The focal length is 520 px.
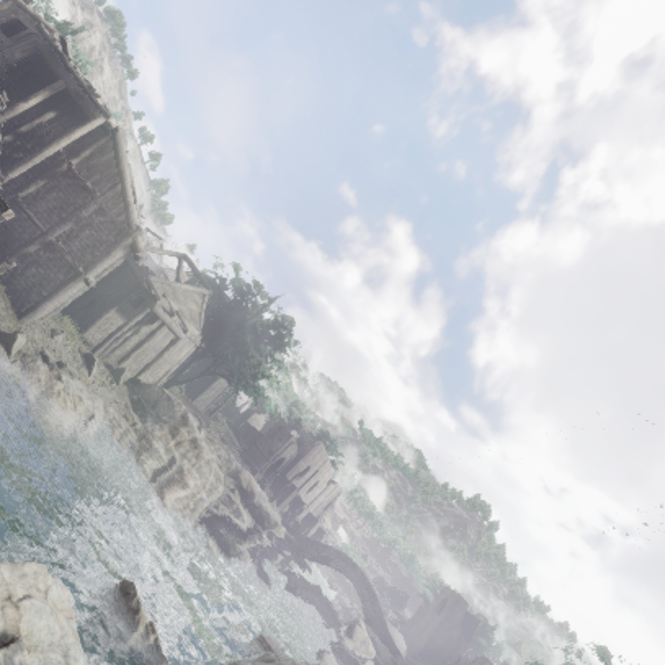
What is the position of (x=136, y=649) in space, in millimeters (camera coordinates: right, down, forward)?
(-5096, 8006, 14555)

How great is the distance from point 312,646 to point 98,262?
29.6 m

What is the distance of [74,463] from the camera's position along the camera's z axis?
22.6 meters

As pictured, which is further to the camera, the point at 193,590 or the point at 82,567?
the point at 193,590

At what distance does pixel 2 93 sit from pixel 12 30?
3.37 meters

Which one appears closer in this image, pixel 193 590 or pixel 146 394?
pixel 193 590

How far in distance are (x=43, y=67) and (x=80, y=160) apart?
509cm

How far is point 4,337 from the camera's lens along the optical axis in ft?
72.3

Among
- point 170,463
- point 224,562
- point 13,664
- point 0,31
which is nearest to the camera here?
point 13,664

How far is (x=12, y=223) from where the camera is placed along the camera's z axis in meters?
24.3

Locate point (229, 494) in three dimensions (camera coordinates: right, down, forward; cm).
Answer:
(-831, 1245, 4345)

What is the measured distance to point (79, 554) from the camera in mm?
18003

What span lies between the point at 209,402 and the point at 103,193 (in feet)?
115

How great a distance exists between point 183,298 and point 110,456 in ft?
48.0

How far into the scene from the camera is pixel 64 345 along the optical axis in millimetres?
27654

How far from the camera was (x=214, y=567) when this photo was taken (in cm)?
3253

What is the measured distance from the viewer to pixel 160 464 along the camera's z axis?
3276 centimetres

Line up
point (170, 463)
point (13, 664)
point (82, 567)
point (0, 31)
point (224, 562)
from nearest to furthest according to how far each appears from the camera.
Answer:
point (13, 664), point (82, 567), point (0, 31), point (170, 463), point (224, 562)

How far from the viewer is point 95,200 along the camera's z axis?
25.5 metres

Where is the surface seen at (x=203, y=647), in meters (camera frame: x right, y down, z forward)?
(-5.12, 12.11, 22.14)

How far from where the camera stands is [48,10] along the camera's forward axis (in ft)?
96.3

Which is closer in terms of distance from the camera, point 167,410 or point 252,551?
point 167,410

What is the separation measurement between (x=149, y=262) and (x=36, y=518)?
52.6 meters
